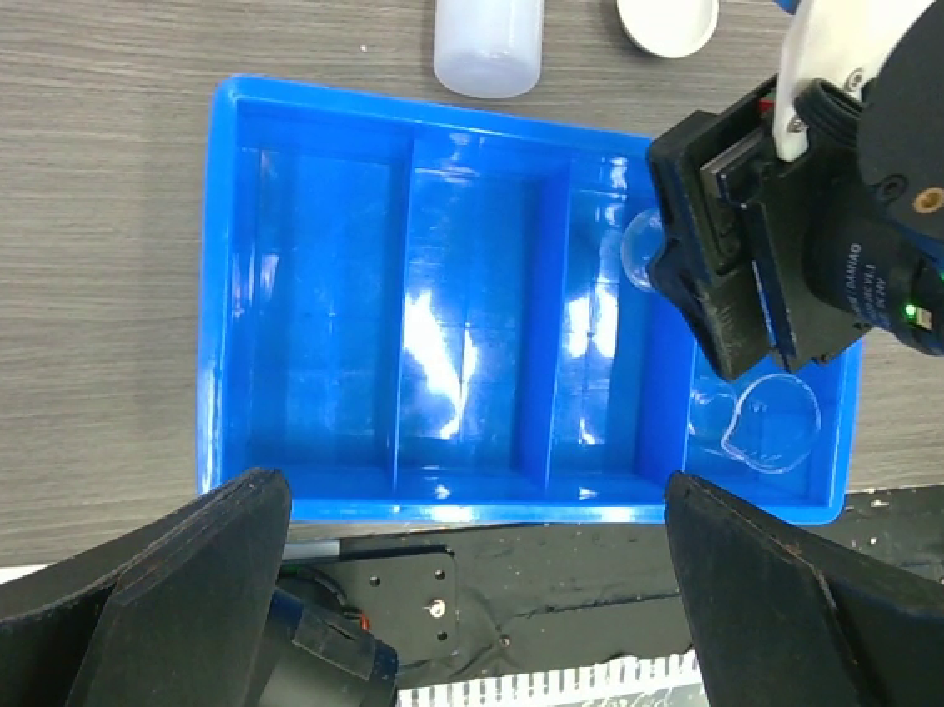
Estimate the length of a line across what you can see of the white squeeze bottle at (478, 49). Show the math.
True span ≈ 5.7 cm
Edges: (434, 49), (541, 49)
Span in pixels = 541 - 434 = 107 px
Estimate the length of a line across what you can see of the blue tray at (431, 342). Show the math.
True span ≈ 19.5 cm
Edges: (522, 521), (538, 122)
Span in pixels = √((538 - 522)² + (521 - 122)²) = 399 px
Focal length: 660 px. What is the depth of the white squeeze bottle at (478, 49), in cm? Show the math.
Distance from the camera = focal length · true span / span in pixels = 660 · 5.7 / 107 = 35.2 cm
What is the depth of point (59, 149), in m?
0.34
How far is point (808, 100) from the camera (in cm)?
16.7
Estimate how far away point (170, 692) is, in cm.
9.3
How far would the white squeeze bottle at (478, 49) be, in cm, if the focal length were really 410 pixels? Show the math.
Distance from the camera = focal length · true span / span in pixels = 410 · 5.7 / 107 = 21.8 cm
